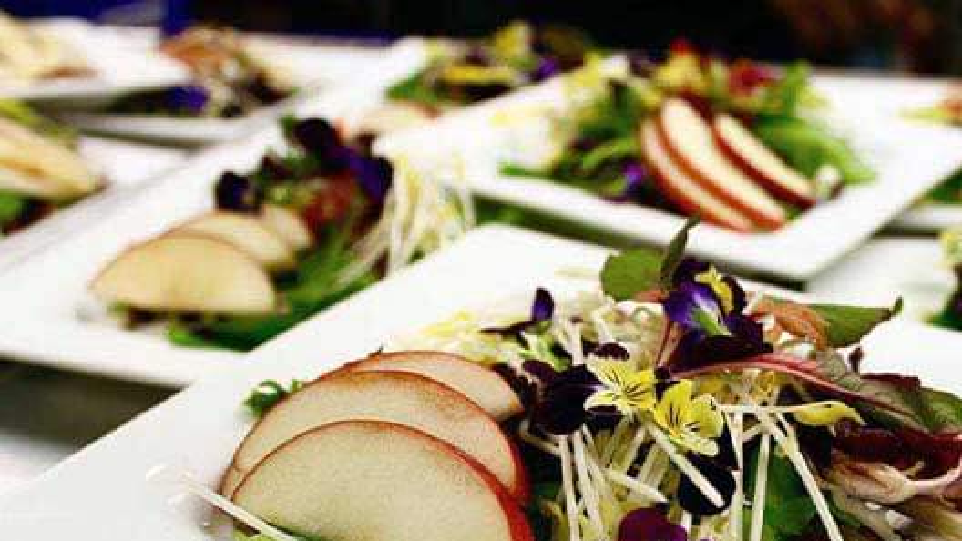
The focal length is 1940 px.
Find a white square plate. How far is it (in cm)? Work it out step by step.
Location: (642, 223)
Endpoints: (396, 146), (959, 168)
Apparent size = √((959 - 396)² + (168 - 146)²) = 563 px
Physical size ≈ 23.5 cm
Depth = focal length · physical size / apparent size = 1940 · 23.5 / 563 = 81.0 cm
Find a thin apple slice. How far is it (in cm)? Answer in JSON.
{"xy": [396, 505], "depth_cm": 48.2}
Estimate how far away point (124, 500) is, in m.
0.51
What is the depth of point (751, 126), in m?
0.88
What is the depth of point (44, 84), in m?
0.93
